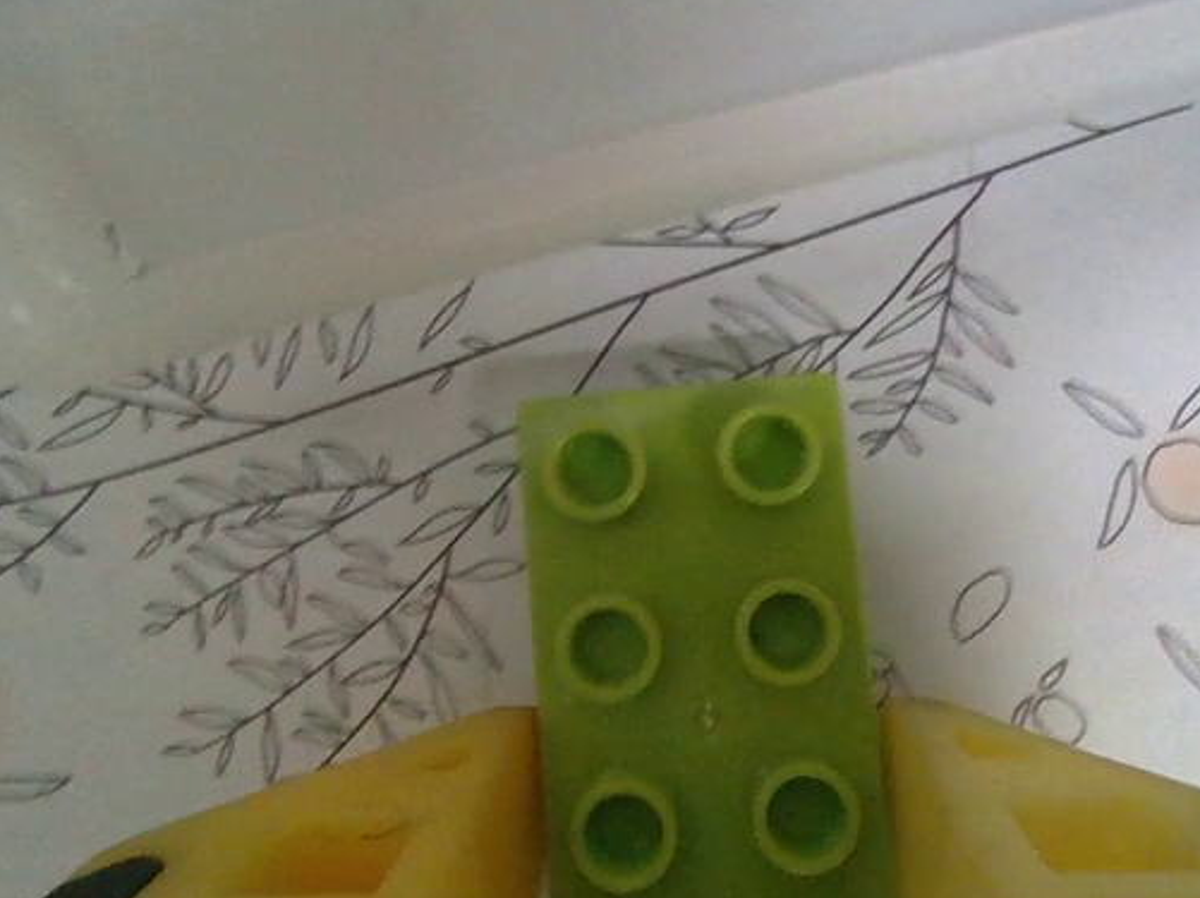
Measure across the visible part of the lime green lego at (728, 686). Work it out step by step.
Actual size ≈ 3.0 cm
Opposite edges: (538, 700), (873, 677)
Apparent size = √((873 - 538)² + (700 - 677)²) = 336 px
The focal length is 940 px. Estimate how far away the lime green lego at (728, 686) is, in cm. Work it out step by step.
Distance from the camera = focal length · actual size / apparent size = 940 · 3.0 / 336 = 8.4 cm
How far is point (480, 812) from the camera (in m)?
0.073
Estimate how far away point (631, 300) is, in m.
0.101
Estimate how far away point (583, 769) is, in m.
0.083
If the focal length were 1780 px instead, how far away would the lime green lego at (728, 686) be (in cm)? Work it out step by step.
Distance from the camera = focal length · actual size / apparent size = 1780 · 3.0 / 336 = 15.9 cm
